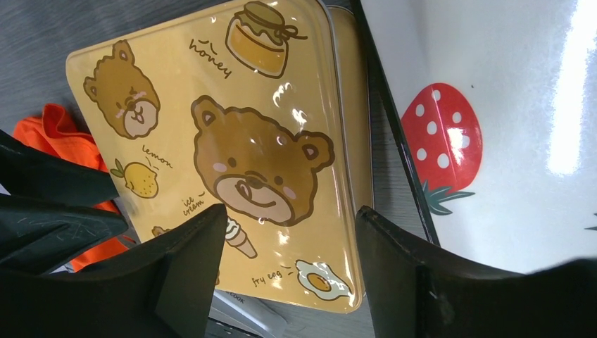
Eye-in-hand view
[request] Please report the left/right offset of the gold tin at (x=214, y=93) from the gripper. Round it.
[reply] 4 cm left.
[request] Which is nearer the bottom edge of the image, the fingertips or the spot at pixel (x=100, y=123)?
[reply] The fingertips.
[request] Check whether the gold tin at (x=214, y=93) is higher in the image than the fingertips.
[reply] Yes.
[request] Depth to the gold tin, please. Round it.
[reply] 15 cm.
